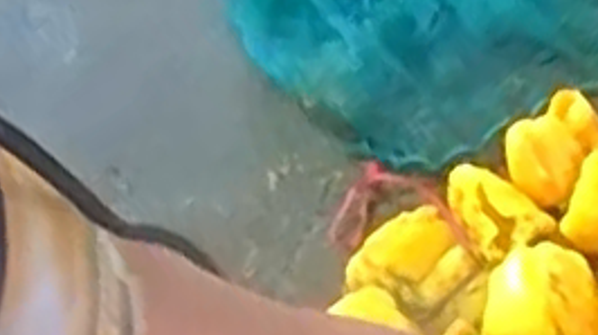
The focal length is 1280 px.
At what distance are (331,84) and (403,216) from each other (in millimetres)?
195

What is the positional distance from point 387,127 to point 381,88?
0.05 meters

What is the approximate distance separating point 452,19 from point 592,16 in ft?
0.48

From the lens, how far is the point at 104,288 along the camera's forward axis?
290mm

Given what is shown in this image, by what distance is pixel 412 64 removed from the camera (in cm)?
134.2

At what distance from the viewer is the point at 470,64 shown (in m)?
1.32

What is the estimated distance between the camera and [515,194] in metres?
1.11

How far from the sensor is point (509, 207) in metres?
1.10

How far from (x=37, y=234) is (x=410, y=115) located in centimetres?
97.6

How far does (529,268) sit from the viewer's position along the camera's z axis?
0.99 metres

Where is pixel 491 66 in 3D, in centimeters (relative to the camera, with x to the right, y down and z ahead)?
(19.7, -10.4, 130.8)

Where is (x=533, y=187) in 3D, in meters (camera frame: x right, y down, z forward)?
(0.208, 0.018, 1.127)

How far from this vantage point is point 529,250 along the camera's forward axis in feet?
3.25

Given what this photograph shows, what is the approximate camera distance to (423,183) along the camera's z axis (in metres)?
1.18

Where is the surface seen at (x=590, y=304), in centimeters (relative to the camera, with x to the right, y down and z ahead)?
(22.4, 10.6, 97.3)

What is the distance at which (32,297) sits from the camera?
0.28 meters
